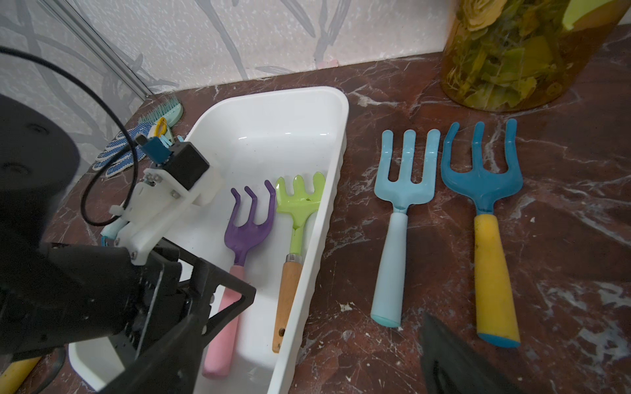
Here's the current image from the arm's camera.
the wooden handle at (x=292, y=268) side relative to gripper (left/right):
left
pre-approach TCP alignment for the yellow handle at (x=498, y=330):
14.2 cm right; 6.9 cm down
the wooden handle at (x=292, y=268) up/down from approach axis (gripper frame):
8.1 cm down
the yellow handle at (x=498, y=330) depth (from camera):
16.6 cm
